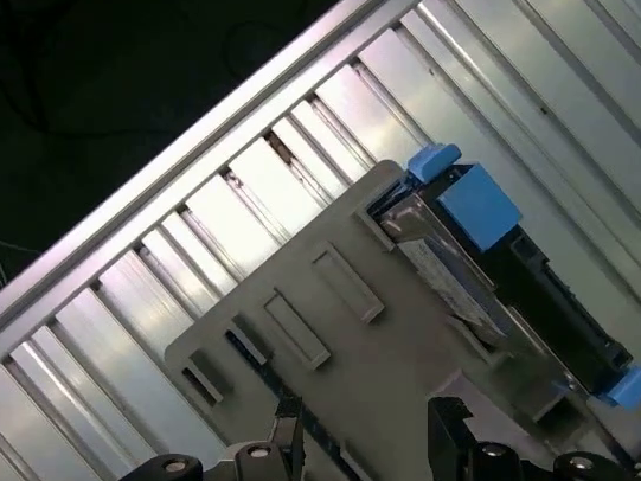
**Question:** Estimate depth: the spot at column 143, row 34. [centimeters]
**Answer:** 116.9

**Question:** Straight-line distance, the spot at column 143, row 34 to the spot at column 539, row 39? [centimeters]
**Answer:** 109.3

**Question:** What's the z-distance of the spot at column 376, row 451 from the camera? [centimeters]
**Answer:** 31.8

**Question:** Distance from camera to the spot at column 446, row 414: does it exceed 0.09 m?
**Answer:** yep

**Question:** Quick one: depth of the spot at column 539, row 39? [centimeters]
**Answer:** 32.8

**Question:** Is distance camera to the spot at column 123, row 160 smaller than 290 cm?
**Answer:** yep

